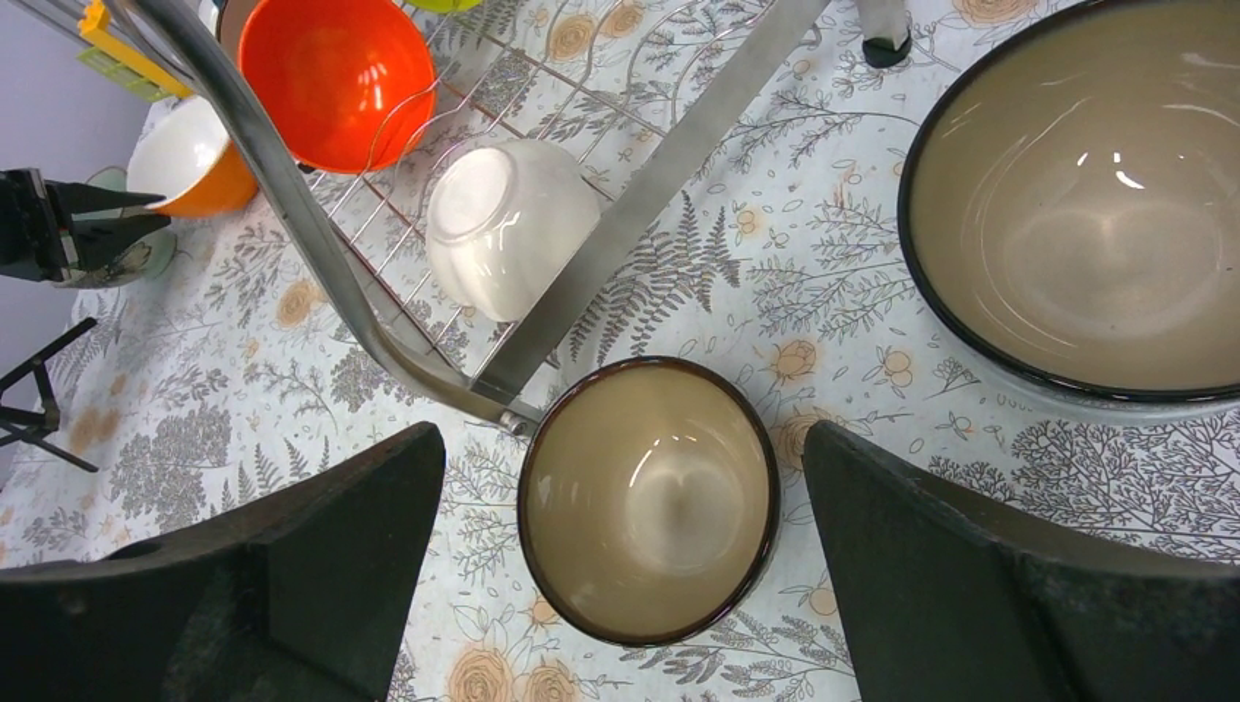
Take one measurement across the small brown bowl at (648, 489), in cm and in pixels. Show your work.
Actual span ≈ 11.1 cm
Edge pixels: (649, 357), (649, 644)
Span in pixels = 644 - 357 = 287 px
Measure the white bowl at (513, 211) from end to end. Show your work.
Actual span ≈ 8.9 cm
Edge pixels: (447, 293), (559, 148)
Span in pixels = √((559 - 447)² + (293 - 148)²) = 183 px
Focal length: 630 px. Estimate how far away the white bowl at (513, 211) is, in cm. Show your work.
Depth = focal length · actual span / span in pixels = 630 · 8.9 / 183 = 30.6 cm
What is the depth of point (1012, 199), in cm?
21.9
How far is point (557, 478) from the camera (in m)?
0.279
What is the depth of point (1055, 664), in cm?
6.2
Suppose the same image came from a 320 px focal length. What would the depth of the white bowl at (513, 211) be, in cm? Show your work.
Depth = focal length · actual span / span in pixels = 320 · 8.9 / 183 = 15.6 cm
